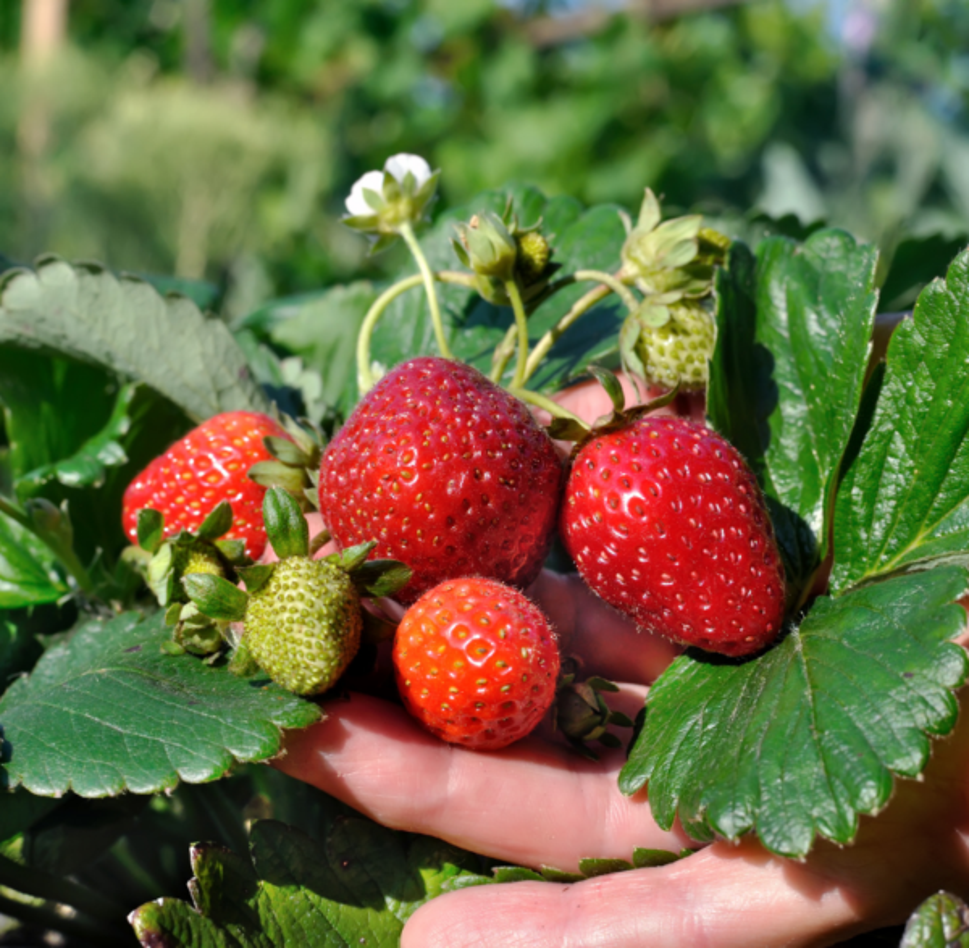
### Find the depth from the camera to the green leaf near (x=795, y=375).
About 0.273 m

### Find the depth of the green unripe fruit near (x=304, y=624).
About 0.230 m

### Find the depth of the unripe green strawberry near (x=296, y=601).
About 0.231 m

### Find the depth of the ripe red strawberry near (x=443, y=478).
About 0.242 m

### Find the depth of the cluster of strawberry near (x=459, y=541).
About 0.247 m

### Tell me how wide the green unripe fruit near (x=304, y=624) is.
About 0.018 m

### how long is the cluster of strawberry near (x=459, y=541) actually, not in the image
About 0.105 m

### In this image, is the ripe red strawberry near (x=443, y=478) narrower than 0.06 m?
Yes

